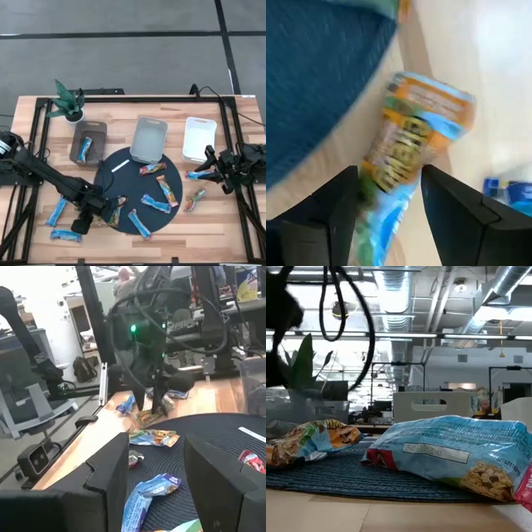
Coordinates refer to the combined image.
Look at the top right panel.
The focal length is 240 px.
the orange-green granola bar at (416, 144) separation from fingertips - 2.1 centimeters
